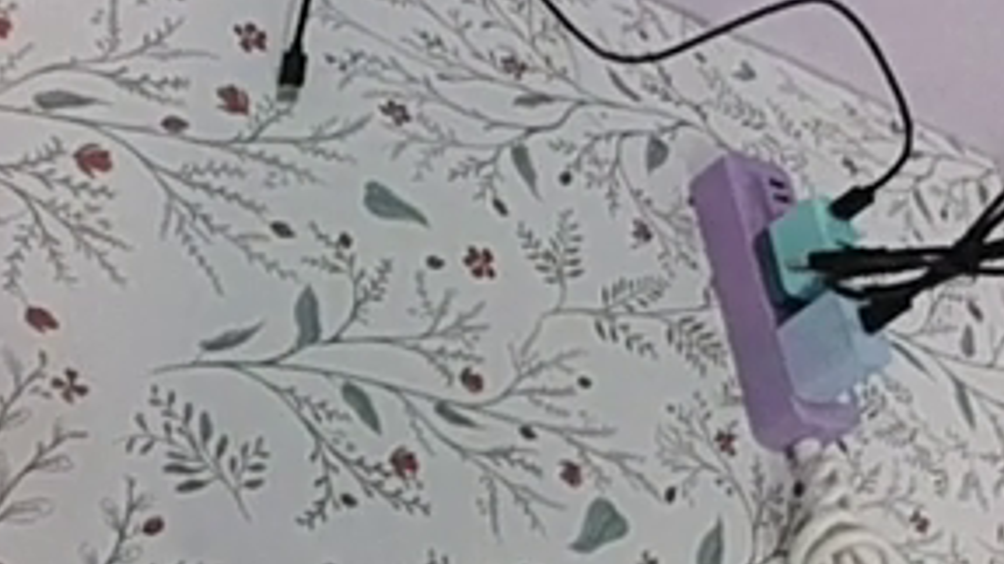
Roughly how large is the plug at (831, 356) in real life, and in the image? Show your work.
Actual span ≈ 4.3 cm
Edge pixels: (798, 314), (855, 386)
Span in the image = sqrt((855 - 798)^2 + (386 - 314)^2) = 92 px
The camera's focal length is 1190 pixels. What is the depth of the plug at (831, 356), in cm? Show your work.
Depth = focal length * actual span / span in the image = 1190 * 4.3 / 92 = 55.6 cm
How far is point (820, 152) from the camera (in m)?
0.725
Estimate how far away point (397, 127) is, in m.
0.530
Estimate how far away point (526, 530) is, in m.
0.463
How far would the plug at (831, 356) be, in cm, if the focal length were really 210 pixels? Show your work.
Depth = focal length * actual span / span in the image = 210 * 4.3 / 92 = 9.8 cm
